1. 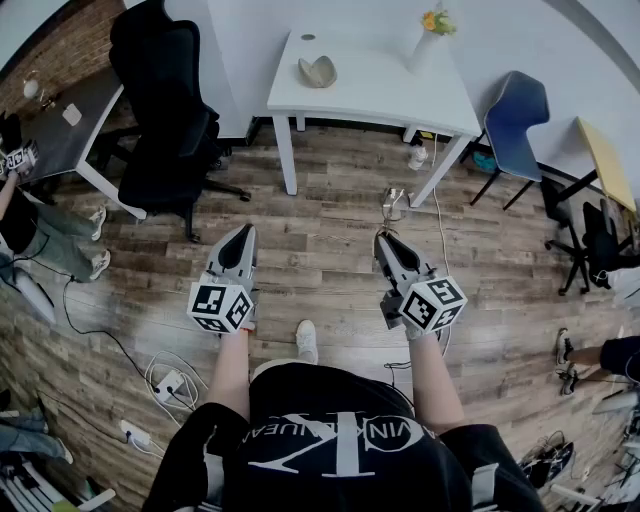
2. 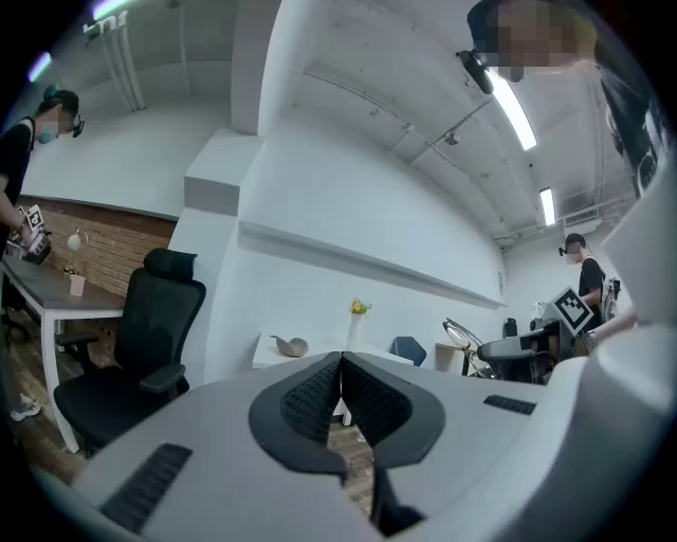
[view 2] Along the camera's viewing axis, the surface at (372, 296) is 58.7 inches out.
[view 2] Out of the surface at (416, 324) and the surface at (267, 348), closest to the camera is the surface at (267, 348).
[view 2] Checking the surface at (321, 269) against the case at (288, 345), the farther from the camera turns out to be the surface at (321, 269).
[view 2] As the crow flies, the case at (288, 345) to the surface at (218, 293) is 23.8 inches.
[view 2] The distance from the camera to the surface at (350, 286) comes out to 55.8 inches.
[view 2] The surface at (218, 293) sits 33.9 inches from the camera.
